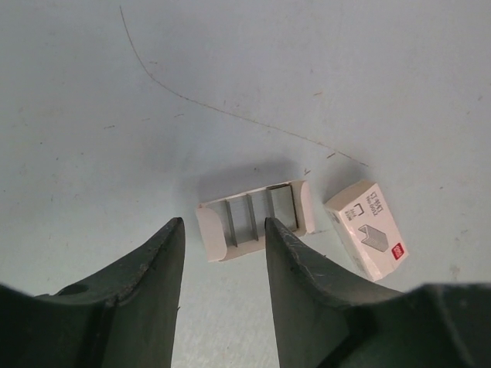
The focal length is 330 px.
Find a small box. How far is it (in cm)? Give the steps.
Position in the image: (359, 210)
Edge pixels: (347, 188), (389, 272)
Apparent size = √((389 - 347)² + (272 - 188)²) = 94 px
Real size ≈ 5.7 cm
Depth = focal length · real size / apparent size = 330 · 5.7 / 94 = 20.0 cm
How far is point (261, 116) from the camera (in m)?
0.187
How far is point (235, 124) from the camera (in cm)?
18.2
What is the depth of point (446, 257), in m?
0.238
